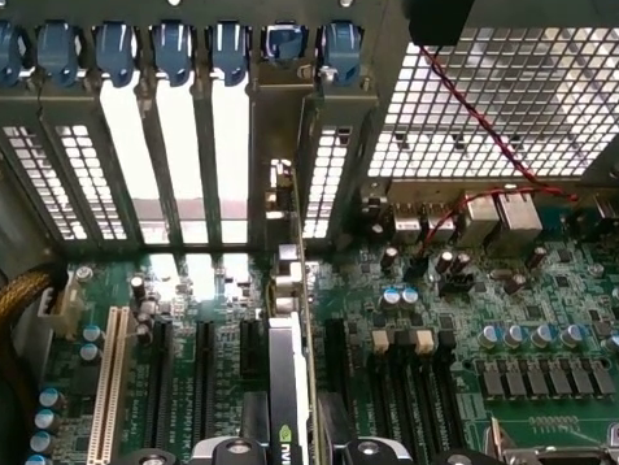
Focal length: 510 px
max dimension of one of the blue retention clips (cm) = 2
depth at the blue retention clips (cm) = 18
